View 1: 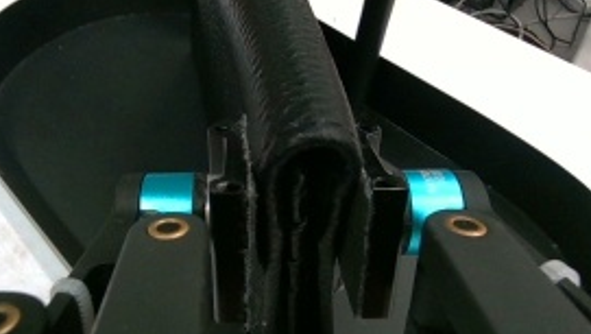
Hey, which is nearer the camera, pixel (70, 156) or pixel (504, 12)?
pixel (70, 156)
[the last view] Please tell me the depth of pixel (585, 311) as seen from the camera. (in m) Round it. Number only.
0.07
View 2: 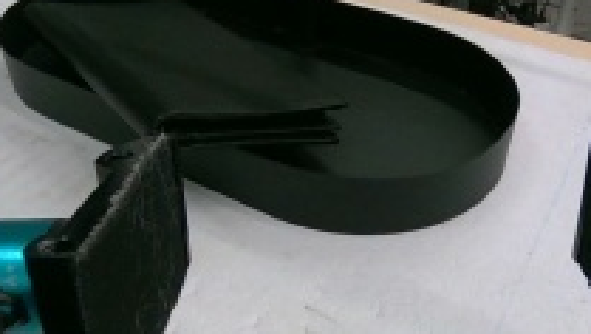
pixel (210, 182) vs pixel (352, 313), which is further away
pixel (210, 182)
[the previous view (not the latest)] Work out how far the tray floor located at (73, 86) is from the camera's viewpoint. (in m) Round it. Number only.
0.23
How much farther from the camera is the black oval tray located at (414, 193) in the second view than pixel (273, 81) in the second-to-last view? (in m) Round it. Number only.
0.15
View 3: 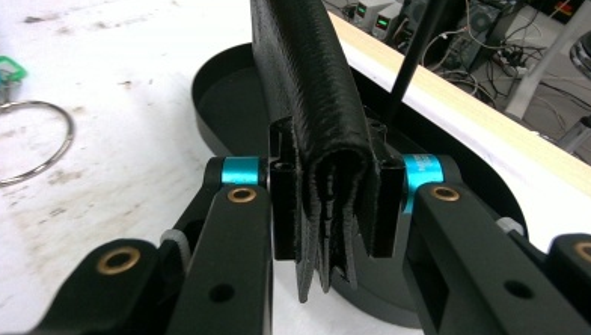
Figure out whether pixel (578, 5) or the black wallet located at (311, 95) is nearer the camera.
black wallet located at (311, 95)
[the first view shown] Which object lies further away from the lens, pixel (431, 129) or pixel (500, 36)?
pixel (500, 36)
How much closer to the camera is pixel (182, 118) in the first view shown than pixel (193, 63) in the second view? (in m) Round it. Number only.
0.11
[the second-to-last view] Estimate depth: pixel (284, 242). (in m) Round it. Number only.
0.25
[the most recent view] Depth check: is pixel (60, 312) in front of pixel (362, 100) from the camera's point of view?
Yes.
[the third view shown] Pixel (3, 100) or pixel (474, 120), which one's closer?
pixel (3, 100)
